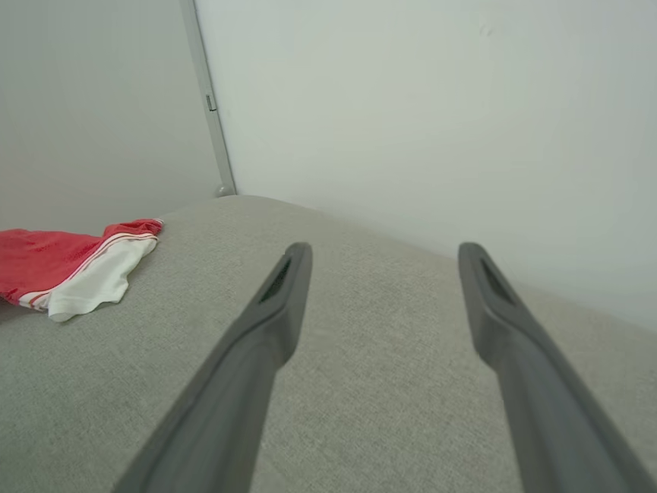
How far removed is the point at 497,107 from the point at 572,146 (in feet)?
0.374

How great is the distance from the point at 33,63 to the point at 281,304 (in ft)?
2.734

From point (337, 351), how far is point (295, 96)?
0.576 metres

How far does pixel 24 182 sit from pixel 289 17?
0.561 m

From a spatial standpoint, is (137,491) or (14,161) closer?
(137,491)

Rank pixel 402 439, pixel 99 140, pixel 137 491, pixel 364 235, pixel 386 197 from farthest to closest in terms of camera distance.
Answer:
pixel 99 140
pixel 386 197
pixel 364 235
pixel 402 439
pixel 137 491

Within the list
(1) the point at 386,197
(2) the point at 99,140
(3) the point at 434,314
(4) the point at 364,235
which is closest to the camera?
(3) the point at 434,314

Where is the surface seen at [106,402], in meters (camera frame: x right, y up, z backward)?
(-0.167, -0.119, -0.305)

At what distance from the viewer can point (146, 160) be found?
33.88 inches

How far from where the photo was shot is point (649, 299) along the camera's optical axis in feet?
1.455

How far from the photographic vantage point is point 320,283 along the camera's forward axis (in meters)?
0.408

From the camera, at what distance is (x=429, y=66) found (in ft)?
1.726

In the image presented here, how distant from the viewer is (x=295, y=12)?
65.6cm

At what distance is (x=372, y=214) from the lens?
730 mm

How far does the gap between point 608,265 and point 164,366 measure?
54.2 cm

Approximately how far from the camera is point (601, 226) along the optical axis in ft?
1.476

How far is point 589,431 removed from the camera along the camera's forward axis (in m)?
0.054

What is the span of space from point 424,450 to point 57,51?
2.792ft

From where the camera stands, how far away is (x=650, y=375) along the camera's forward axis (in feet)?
0.895

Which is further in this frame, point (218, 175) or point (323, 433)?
point (218, 175)

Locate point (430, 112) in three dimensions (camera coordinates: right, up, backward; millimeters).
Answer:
(158, 211, -555)

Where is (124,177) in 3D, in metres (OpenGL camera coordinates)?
(-0.429, 0.148, -0.838)
